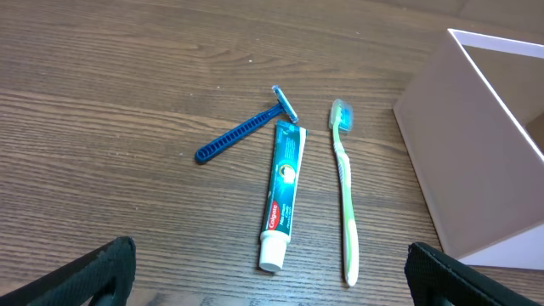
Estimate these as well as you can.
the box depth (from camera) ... 222 millimeters.
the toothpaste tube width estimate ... 20 millimeters.
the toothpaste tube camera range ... 267 millimeters.
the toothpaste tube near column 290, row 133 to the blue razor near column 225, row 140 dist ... 62 millimeters.
